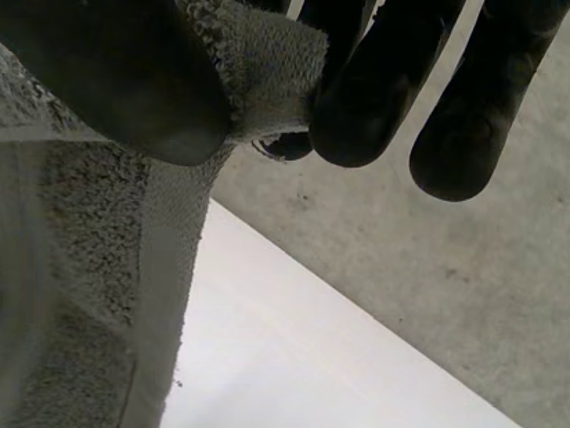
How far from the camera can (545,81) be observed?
0.578m

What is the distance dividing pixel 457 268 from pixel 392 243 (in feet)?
0.268

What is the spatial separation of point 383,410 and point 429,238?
21.3cm

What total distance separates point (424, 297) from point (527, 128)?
0.231 metres

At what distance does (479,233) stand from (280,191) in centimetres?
25.1

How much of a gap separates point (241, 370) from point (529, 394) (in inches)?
14.59

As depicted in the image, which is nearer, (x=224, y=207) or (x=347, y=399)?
(x=347, y=399)

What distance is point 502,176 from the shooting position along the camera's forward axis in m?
0.612

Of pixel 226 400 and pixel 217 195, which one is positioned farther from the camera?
pixel 217 195

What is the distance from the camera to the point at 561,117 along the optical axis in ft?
1.901

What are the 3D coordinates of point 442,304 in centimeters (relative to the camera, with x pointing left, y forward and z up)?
(-19.1, 66.7, -10.9)

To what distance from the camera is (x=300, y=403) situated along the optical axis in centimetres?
49.4

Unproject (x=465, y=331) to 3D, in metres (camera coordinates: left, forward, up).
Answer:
(-0.218, 0.663, -0.142)

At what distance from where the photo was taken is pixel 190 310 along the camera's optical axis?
524 mm

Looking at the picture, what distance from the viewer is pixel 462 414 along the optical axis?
60.9 centimetres

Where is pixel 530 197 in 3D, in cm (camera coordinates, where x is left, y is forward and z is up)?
(-27.3, 60.6, 1.9)

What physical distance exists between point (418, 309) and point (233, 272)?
238 millimetres

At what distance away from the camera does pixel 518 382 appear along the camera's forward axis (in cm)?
65.2

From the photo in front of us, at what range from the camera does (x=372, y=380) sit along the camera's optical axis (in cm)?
58.4

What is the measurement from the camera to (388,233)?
0.675 meters
